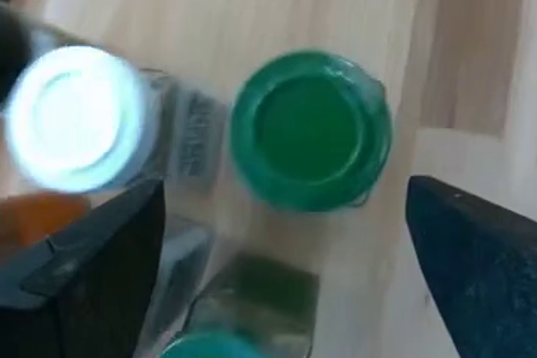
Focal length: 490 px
**Which side of the green-capped jar seen at (x=312, y=133), left or right from the camera's view, is nearer to the white-capped jar seen at (x=75, y=118) for a hand to reach in?
[A] left
[B] right**
A

**Suppose the white-capped jar seen at (x=75, y=118) were carried across to the other side of the gripper. Would the gripper then be to the right of it, as the camera sees it?
[A] no
[B] yes**
A

